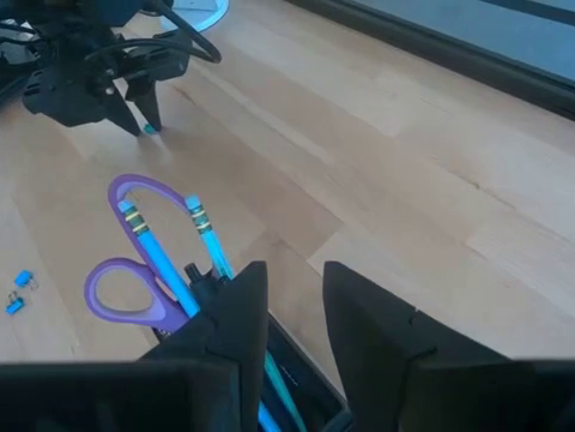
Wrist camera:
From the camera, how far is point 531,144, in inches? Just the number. 13.1
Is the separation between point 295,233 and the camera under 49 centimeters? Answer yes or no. yes
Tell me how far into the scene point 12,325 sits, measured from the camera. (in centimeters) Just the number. 35.0
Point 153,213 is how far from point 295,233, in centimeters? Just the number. 14.9
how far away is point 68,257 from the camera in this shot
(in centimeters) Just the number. 37.7
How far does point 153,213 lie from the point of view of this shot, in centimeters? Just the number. 38.4
